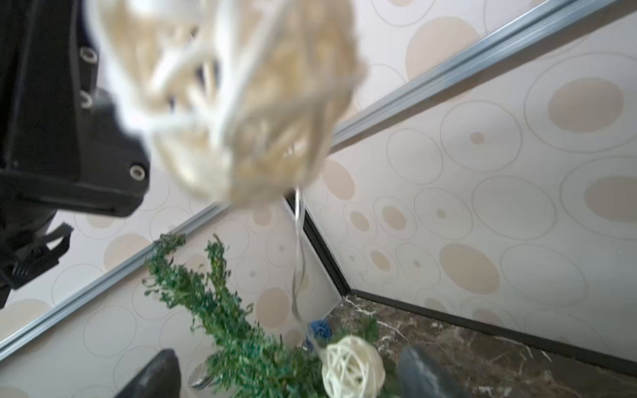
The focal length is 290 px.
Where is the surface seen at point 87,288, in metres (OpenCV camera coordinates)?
(-0.511, 0.184, 0.592)

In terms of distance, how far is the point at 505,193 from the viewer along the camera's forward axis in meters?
0.45

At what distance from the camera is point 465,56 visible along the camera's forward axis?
356 mm

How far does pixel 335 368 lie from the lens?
0.481 feet

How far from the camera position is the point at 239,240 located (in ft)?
2.65

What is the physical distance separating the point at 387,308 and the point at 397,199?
287mm

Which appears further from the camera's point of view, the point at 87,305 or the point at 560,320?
the point at 87,305

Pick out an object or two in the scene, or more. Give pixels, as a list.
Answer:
- cream ball (226,72)

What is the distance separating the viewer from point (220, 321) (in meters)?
0.18

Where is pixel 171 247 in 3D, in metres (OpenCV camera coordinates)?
(-0.107, 0.033, 0.202)

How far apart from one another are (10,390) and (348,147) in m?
0.83

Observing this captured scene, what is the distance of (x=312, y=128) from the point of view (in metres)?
0.04

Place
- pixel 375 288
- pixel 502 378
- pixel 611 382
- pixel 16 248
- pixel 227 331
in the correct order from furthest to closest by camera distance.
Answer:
1. pixel 375 288
2. pixel 502 378
3. pixel 611 382
4. pixel 227 331
5. pixel 16 248

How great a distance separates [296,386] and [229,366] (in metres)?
0.04

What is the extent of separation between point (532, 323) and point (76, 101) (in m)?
0.66

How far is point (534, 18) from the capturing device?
299 millimetres

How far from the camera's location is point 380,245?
0.73m

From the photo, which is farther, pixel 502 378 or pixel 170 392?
pixel 502 378
